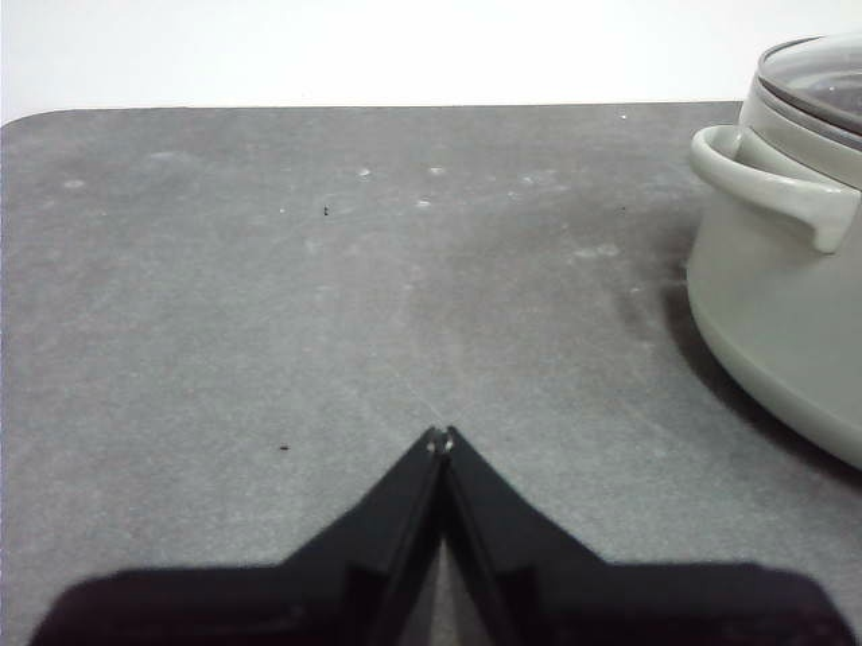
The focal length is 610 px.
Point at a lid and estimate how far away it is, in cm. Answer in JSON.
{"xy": [815, 73], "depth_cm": 32.0}
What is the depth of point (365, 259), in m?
0.411
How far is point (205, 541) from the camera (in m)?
0.232
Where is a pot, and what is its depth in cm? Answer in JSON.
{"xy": [776, 255], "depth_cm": 24.7}
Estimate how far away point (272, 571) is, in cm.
5.7
